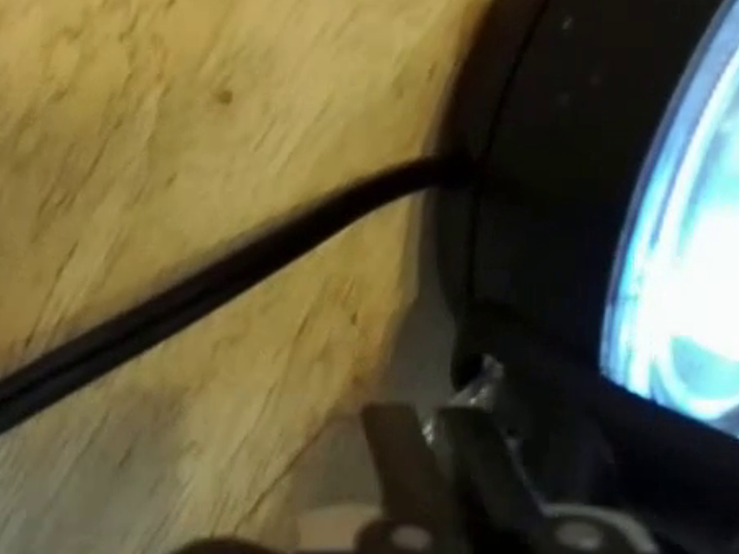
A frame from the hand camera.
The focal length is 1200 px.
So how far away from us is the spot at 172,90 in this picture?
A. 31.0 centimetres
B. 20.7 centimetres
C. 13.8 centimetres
B
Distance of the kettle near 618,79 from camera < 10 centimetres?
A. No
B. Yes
A
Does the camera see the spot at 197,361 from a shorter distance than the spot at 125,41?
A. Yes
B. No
B
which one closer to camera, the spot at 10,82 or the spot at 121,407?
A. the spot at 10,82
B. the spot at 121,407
A
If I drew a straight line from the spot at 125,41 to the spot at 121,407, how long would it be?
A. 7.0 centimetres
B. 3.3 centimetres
A
